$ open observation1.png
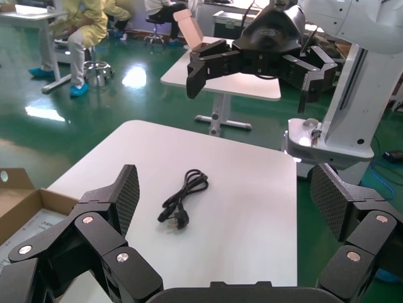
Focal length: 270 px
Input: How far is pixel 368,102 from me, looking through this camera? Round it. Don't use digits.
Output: five feet
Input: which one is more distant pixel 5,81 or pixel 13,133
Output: pixel 5,81
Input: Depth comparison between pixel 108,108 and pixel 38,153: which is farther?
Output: pixel 108,108
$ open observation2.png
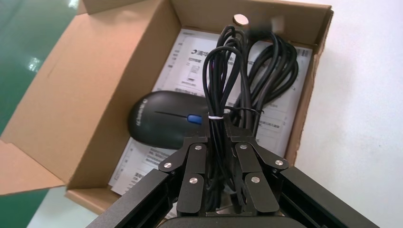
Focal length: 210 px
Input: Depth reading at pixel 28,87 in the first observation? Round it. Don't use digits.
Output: ten feet
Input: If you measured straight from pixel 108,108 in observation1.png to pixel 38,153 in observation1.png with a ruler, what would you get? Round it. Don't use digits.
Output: three feet
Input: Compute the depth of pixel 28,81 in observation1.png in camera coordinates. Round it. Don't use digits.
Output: eleven feet
